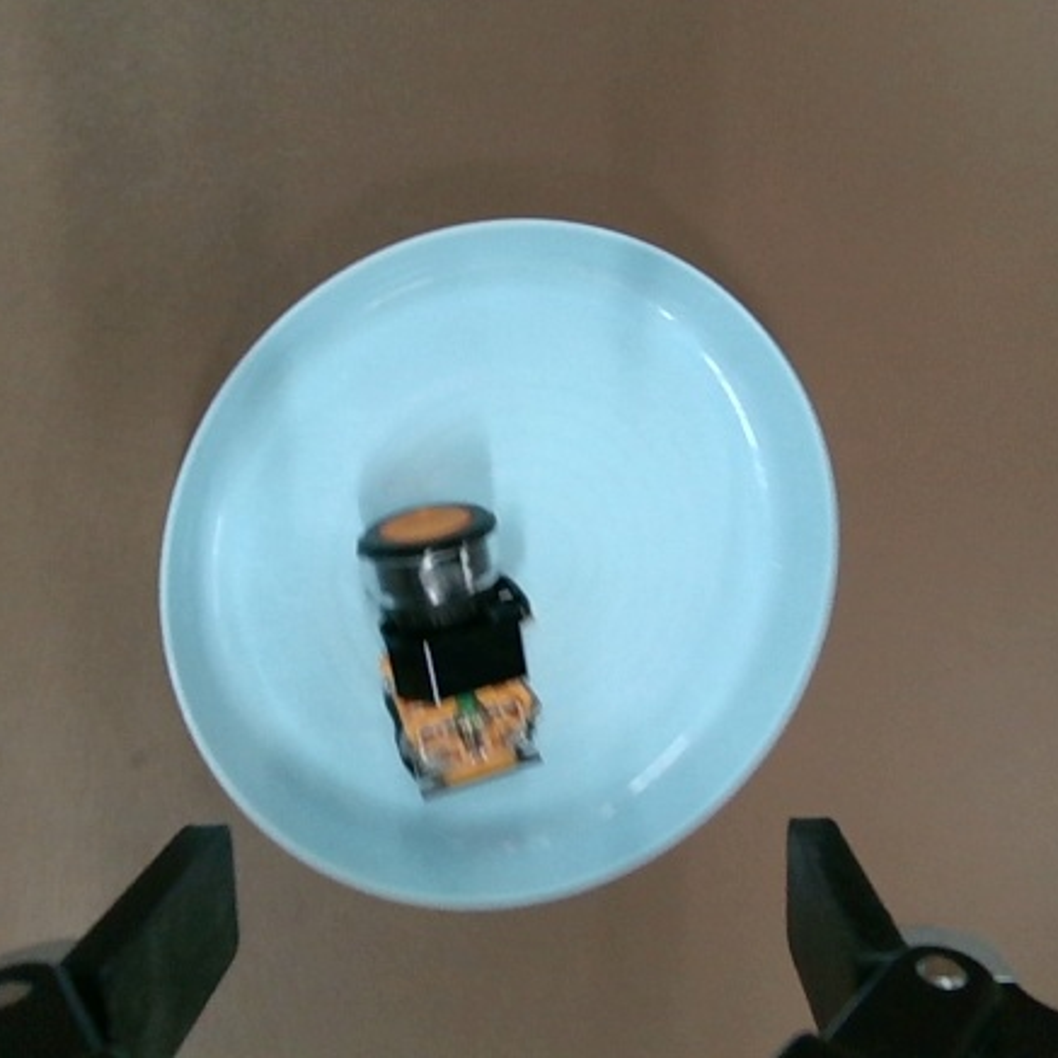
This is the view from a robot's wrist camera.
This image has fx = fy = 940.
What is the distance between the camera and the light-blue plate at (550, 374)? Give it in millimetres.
Around 256 millimetres.
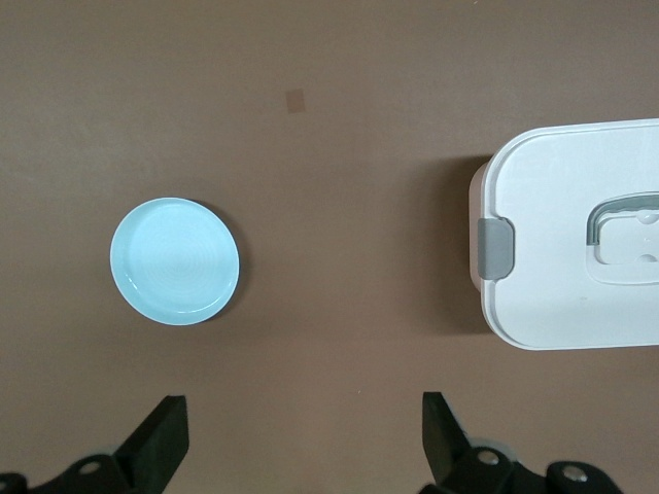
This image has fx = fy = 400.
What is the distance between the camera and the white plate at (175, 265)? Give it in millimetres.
Around 581 millimetres.
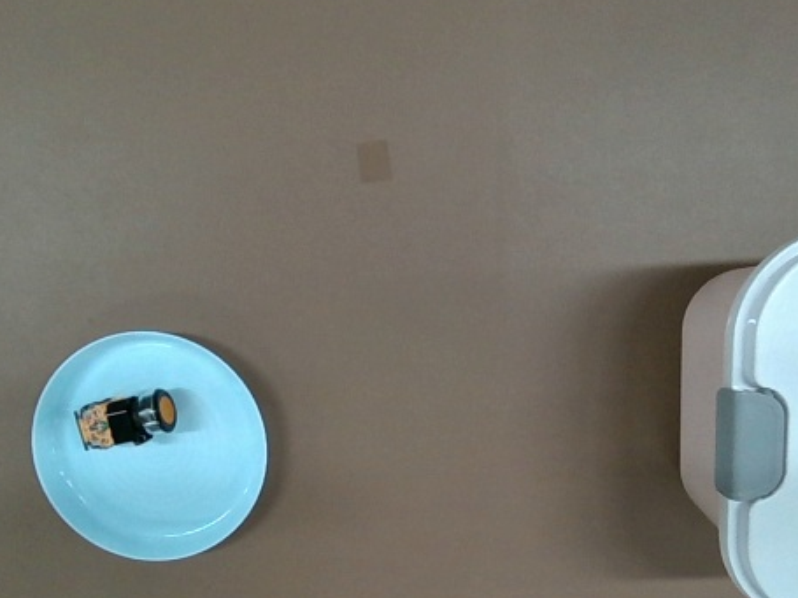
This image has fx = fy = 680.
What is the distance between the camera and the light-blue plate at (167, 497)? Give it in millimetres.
Around 555 millimetres.
